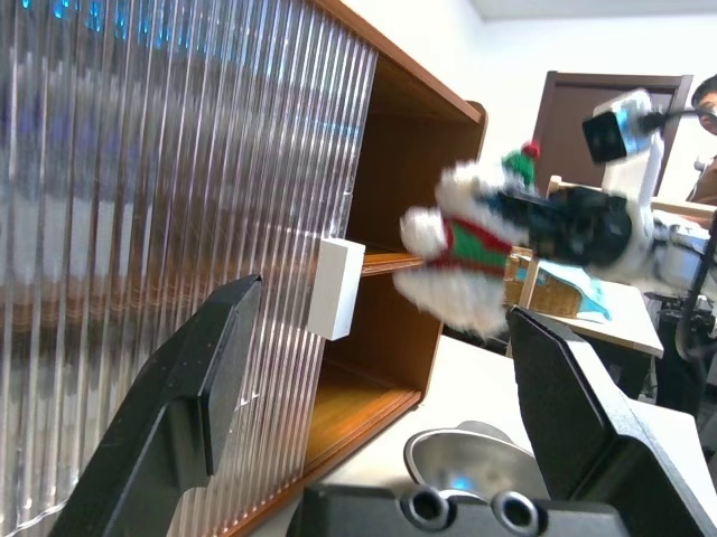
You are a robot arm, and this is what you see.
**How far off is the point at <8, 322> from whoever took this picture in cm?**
About 13.9 centimeters

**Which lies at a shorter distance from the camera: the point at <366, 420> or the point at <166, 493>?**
The point at <166, 493>

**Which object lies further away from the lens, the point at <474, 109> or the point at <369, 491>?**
The point at <474, 109>

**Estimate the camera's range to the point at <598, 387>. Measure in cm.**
About 7.7 centimeters

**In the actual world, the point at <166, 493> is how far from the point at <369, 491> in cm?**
About 3.5 centimeters

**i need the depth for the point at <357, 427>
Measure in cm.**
About 41.1 centimeters

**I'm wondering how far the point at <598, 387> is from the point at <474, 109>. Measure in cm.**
About 37.9 centimeters

